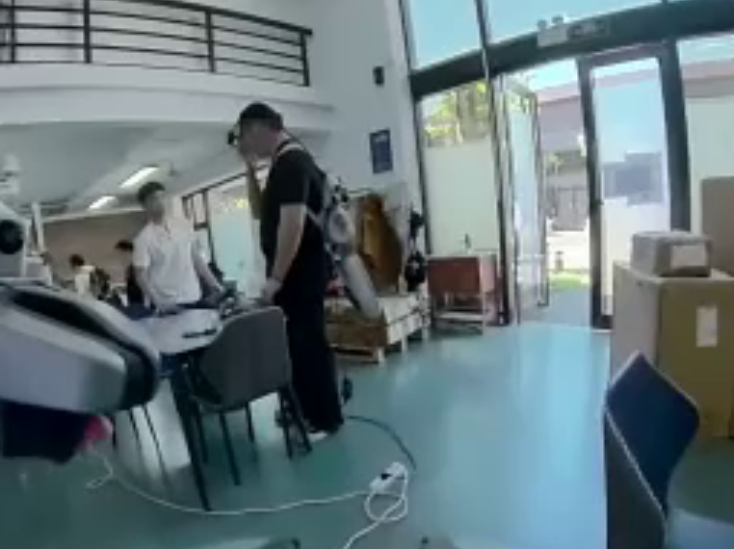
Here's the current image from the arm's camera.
Q: Before I do anything, I need to know how wide the backrest at (249, 359) is. In meters, please. A rough figure will do.
A: 0.4 metres or so.
